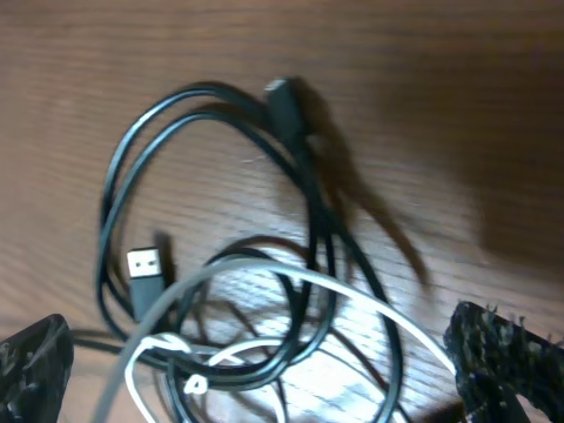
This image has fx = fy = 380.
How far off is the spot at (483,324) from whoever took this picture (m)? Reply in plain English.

Somewhere near 0.086 m.

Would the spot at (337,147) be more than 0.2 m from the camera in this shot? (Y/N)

N

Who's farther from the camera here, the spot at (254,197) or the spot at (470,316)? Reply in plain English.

The spot at (254,197) is farther.

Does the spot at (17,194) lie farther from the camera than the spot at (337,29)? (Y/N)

Y

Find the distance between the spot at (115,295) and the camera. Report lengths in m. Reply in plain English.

Approximately 0.181 m.

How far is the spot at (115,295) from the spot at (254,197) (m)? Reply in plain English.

Best guess: 0.090 m.

